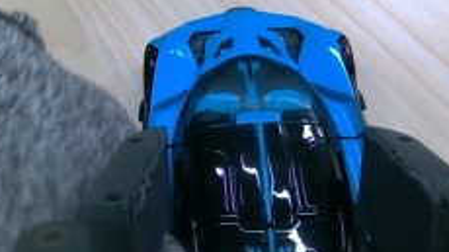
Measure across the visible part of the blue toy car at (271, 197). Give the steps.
Physical span ≈ 4.2 cm
Endpoints: (174, 217), (358, 181)
Span in pixels = √((358 − 174)² + (217 − 181)²) = 187 px
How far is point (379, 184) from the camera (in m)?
0.085
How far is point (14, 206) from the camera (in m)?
0.085
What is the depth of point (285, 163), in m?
0.100
